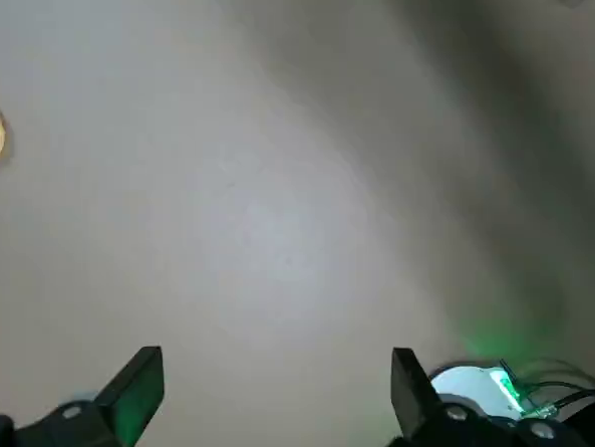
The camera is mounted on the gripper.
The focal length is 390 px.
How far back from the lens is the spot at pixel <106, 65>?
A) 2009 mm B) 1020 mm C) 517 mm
C)
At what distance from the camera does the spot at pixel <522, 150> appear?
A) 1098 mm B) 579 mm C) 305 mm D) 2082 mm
B)
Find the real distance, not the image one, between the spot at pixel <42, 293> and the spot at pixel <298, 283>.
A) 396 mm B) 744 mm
A)
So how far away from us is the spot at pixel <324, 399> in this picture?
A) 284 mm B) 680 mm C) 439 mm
B)
